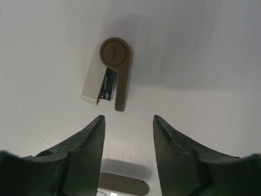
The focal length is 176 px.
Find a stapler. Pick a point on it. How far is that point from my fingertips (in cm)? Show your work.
Where the fingertips would meet: at (128, 118), depth ≈ 14.9 cm
Stapler: at (109, 73), depth ≈ 15.4 cm
Forward = object depth - fingertip depth = 15.4 - 14.9 = 0.5 cm
Right of the fingertips ≈ -1.7 cm
Down from the fingertips ≈ -3.9 cm
Distance = √(forward² + right² + down²) = √(0.5² + (-1.7)² + (-3.9)²) = 4.3 cm
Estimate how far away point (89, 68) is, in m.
0.154
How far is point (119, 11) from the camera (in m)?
0.160
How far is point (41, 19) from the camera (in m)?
0.166
